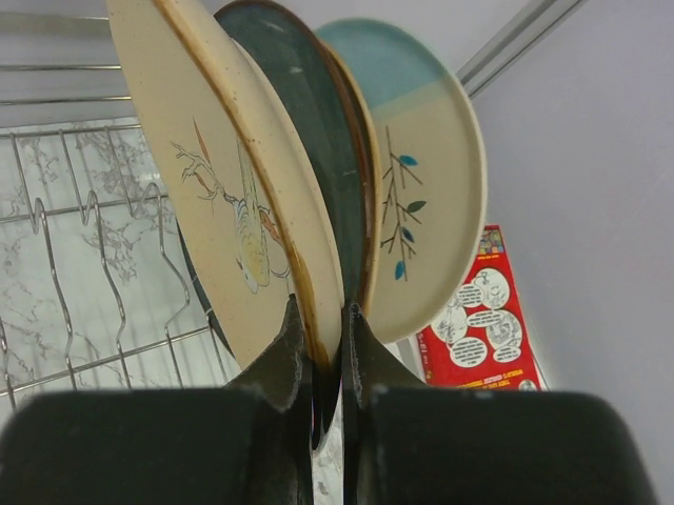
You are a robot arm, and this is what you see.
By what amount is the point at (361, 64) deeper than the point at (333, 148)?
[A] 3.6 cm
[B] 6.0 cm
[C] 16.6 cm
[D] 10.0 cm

B

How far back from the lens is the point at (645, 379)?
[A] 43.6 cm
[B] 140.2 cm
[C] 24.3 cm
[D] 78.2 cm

A

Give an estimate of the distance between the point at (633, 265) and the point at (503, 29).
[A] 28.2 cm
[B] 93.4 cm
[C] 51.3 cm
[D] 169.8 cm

A

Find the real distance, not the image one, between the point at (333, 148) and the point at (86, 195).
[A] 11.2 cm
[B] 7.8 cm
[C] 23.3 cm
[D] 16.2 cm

C

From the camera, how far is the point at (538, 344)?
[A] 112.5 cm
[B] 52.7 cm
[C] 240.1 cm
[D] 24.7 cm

B

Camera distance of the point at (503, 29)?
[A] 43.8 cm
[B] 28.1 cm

A

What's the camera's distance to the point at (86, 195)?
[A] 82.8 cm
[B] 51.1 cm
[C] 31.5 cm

C

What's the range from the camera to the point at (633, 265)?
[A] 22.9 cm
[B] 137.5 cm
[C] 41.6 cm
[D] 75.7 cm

C

